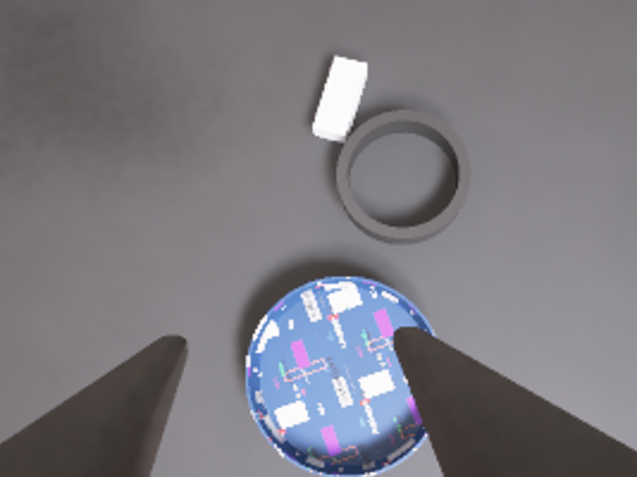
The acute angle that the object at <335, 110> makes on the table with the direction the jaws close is 70°.
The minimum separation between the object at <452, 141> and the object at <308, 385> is 3.3 cm.
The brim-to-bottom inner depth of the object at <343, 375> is 2.6 cm.
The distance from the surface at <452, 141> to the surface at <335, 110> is 8.5 cm.
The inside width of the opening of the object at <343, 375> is 12.5 cm.
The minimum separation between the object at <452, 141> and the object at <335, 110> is 0.5 cm.
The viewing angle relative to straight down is 13°.
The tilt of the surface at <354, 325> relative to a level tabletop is 0°.
